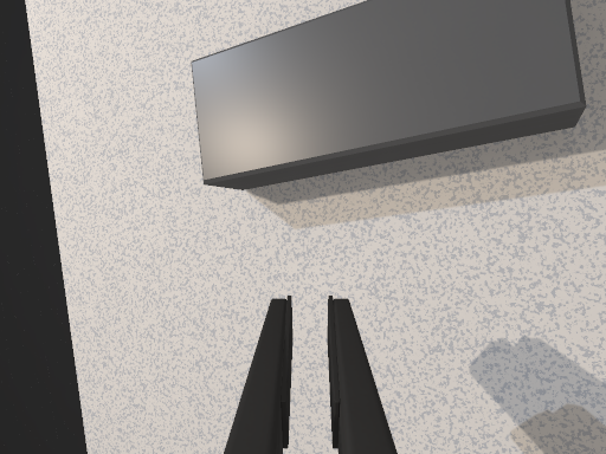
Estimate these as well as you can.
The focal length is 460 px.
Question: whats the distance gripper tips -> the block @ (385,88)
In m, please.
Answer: Approximately 0.070m.

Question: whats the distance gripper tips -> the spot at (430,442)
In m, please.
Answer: Approximately 0.079m.

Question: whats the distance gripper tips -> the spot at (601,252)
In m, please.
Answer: Approximately 0.090m.

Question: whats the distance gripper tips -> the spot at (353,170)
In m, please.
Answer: Approximately 0.072m.

